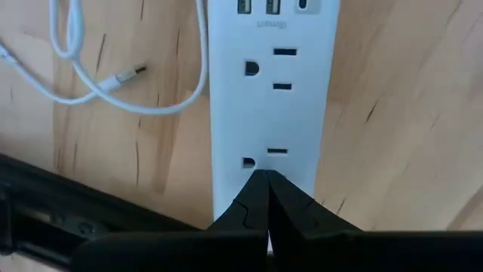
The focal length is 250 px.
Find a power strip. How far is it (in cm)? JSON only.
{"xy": [272, 35], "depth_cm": 8.5}
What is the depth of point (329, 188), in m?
0.15
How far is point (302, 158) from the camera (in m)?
0.10
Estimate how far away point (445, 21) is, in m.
0.12
